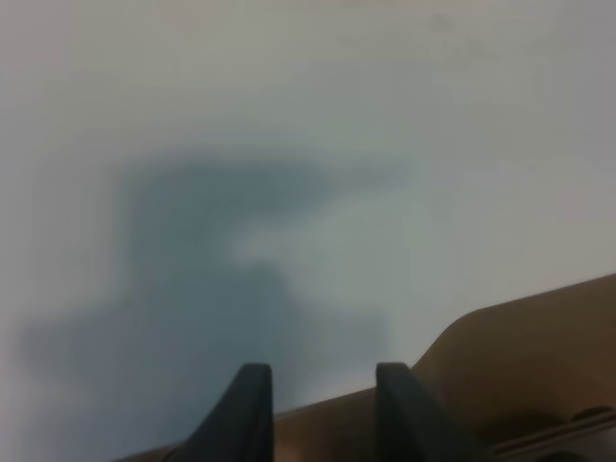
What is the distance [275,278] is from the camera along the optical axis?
0.898 ft

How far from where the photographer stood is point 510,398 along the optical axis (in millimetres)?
271

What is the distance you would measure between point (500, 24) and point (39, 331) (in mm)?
267

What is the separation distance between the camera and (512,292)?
10.90 inches

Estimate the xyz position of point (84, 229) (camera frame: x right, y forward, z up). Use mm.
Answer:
(-107, 276, 2)

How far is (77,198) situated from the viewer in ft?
0.91

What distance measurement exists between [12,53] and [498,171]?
0.25 meters

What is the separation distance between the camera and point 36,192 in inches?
10.96

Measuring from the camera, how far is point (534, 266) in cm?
27.8

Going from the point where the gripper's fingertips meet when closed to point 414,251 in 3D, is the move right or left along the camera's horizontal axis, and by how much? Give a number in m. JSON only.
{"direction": "right", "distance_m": 0.045}

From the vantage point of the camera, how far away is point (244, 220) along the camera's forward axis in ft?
0.91

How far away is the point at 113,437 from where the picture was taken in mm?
262

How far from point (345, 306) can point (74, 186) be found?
140mm

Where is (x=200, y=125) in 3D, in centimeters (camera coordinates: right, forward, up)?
(-5.5, 28.6, 5.3)

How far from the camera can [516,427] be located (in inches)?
10.59

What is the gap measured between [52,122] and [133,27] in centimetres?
6.2

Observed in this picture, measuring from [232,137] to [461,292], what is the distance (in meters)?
0.13

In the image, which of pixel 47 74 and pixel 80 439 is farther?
pixel 47 74

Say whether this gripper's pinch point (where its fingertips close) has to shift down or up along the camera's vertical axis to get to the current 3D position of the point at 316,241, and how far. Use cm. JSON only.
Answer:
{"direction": "up", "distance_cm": 2.7}

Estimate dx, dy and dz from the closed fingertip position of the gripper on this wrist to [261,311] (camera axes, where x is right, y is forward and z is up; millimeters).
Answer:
(-28, 147, -6)

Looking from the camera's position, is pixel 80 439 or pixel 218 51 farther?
pixel 218 51

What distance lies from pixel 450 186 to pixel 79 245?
178mm

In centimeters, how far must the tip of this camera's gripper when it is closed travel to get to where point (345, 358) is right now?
14.8

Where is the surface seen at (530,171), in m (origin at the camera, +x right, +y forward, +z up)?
(0.106, 0.286, 0.031)
